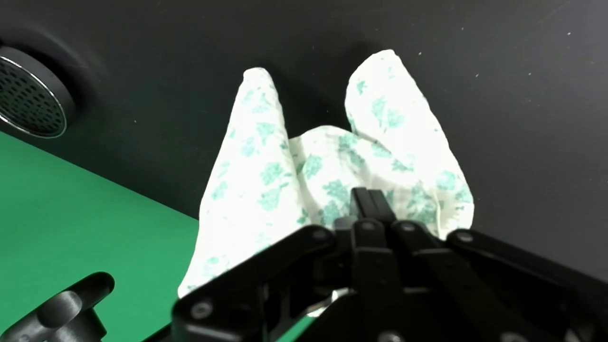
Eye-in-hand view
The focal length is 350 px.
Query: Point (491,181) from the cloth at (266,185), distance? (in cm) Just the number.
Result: 24.1
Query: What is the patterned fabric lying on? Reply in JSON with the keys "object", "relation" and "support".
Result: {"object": "patterned cloth", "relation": "on", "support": "black surface"}
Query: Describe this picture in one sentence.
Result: A black gripper is over a white cloth with a green leafy print, which lies on a black surface beside a green area, with a round, perforated object at the left edge.
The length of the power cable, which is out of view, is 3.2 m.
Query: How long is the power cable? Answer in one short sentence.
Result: The power cable is 3.2 m long.
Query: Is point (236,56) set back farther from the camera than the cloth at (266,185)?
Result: Yes
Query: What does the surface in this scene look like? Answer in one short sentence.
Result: It is mostly black with small light specks, with a bright green area at the lower left.
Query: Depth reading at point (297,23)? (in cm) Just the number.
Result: 25.8
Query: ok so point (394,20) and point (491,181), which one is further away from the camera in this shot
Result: point (491,181)
